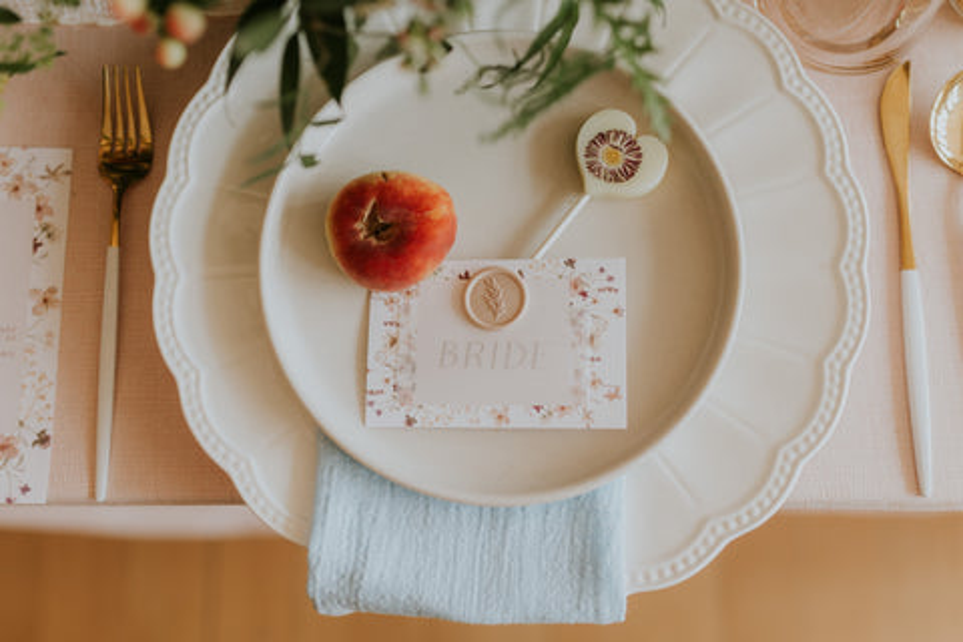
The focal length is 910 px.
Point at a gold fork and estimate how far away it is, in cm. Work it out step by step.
Position in the image: (119, 171)
Edges: (99, 500), (127, 71)
Apparent size = √((127 − 99)² + (500 − 71)²) = 430 px
True size ≈ 21.3 cm
Distance from the camera = focal length × true size / apparent size = 910 × 21.3 / 430 = 45.1 cm
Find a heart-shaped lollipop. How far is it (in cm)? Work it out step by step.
Position in the image: (612, 165)
Edges: (534, 257), (634, 121)
Apparent size = √((634 − 534)² + (257 − 121)²) = 169 px
True size ≈ 7.6 cm
Distance from the camera = focal length × true size / apparent size = 910 × 7.6 / 169 = 40.9 cm
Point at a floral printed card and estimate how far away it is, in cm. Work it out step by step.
Position in the image: (502, 348)
Edges: (368, 362), (624, 334)
Apparent size = √((624 − 368)² + (362 − 334)²) = 258 px
True size ≈ 11.5 cm
Distance from the camera = focal length × true size / apparent size = 910 × 11.5 / 258 = 40.6 cm
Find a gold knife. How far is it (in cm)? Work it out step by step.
Position in the image: (907, 269)
Edges: (895, 69), (927, 494)
Apparent size = √((927 − 895)² + (494 − 69)²) = 426 px
True size ≈ 20.8 cm
Distance from the camera = focal length × true size / apparent size = 910 × 20.8 / 426 = 44.4 cm
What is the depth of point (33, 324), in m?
0.445
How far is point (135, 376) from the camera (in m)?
0.441
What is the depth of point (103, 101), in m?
0.457
